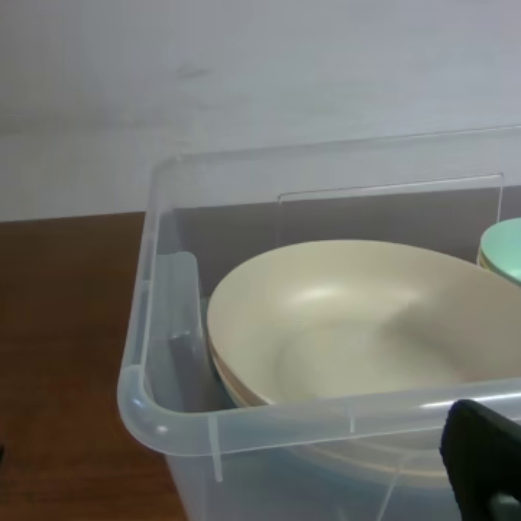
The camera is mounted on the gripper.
How far left/right must the TCP travel to sit in line with the cream bowl @ (x=346, y=317)? Answer: Maybe 89 mm to the right.
The cream bowl @ (x=346, y=317): how far in front of the fingers, along the direction the hand points? Answer: 219 mm or so.
